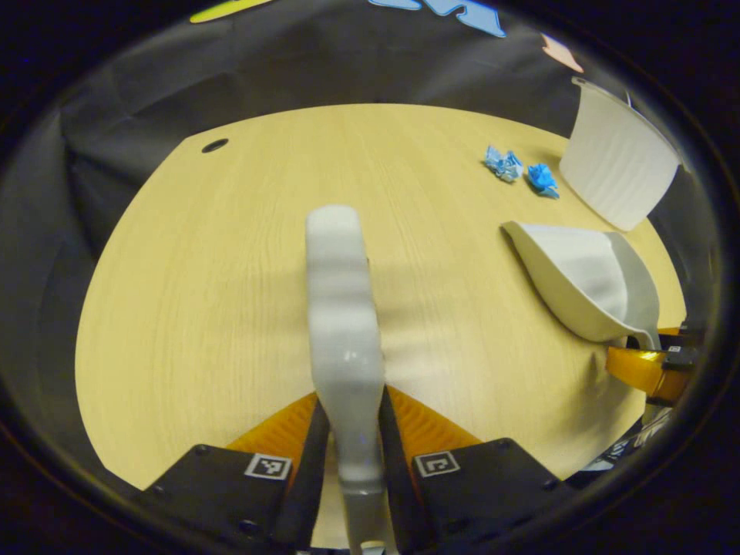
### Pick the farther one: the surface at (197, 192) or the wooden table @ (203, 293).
surface at (197, 192)

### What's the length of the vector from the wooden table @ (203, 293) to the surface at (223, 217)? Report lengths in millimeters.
106

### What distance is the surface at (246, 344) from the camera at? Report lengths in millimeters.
164

